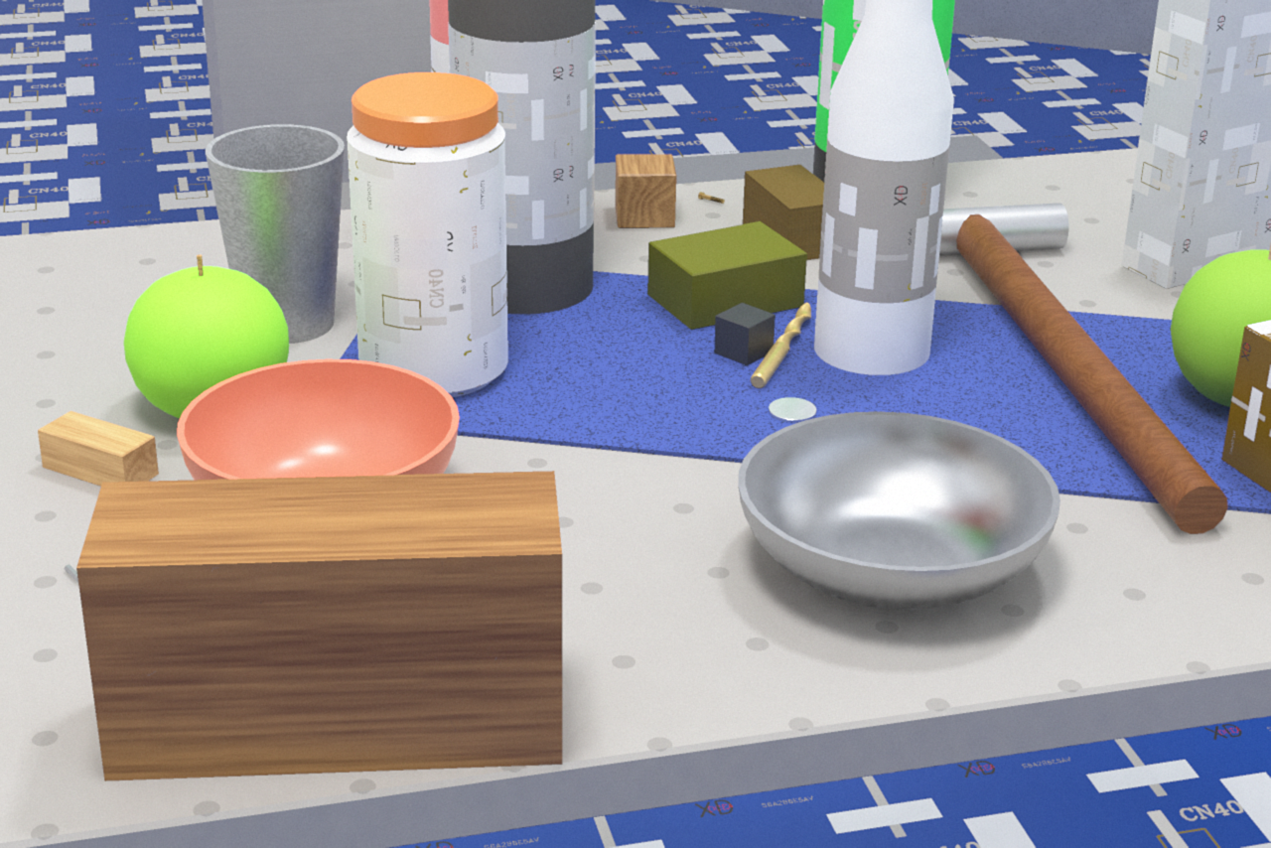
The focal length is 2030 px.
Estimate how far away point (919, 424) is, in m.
0.908
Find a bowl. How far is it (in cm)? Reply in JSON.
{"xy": [897, 507], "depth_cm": 90.3}
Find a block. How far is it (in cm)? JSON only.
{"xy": [786, 205], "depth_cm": 114.9}
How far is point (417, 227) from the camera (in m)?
0.948
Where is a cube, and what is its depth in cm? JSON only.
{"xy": [645, 191], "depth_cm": 119.0}
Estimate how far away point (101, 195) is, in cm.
329.4
